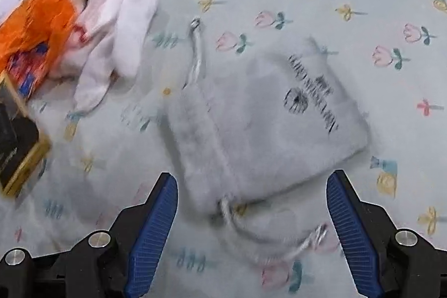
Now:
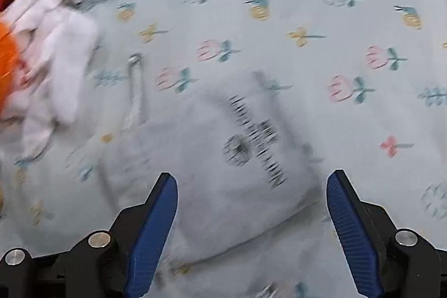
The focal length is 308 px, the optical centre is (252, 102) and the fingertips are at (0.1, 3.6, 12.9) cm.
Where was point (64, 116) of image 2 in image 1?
[126, 70]
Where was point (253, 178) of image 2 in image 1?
[310, 125]
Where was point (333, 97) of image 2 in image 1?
[375, 63]
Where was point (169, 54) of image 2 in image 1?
[227, 21]
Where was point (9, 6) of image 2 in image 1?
out of view
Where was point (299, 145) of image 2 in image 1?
[349, 99]
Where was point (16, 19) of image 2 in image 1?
out of view
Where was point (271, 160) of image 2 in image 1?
[326, 109]
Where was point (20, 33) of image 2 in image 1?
out of view
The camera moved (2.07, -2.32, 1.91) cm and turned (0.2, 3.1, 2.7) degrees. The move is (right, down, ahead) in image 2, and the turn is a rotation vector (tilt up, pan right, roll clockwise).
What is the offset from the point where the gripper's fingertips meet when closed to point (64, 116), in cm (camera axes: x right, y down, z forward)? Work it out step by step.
Same point in image 1: (126, 70)
Lens distortion: too large to triangulate
Estimated depth: about 15.4 cm
Right of the camera: about -10.9 cm
Down from the camera: about 0.8 cm
From the fingertips = (right, down, depth) - fingertips = (-10.9, 0.8, 15.4) - (0.1, 3.6, 12.9) = (-11.0, -2.8, 2.5) cm
Between the fingers? no
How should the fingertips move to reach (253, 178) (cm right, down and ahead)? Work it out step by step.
Same point in image 1: (310, 125)
Lens distortion: small
Without the rotation = (310, 125) rotated by (-0.2, -3.1, -2.7) degrees = (294, 124)
Disparity in y = 124 - 178 = -54 px
Pixels from centre = 124 - 102 = 22 px
Depth = (focal length * move down - pixels from centre * move ahead) / disparity = (308 * (-2.32) - 22 * 1.91) / (-54) = (-714.56 - 42.02) / (-54) = -756.58 / (-54) = 14.0 cm
Right of the camera = (x - centre x) * depth / focal length = (253 - 252) * 14.0 / 308 = 0.0 cm
Down from the camera = (y - centre y) * depth / focal length = (178 - 102) * 14.0 / 308 = 3.5 cm
From the fingertips = (right, down, depth) - fingertips = (0.0, 3.5, 14.0) - (0.1, 3.6, 12.9) = (-0.1, -0.1, 1.1) cm
Between the fingers? maybe
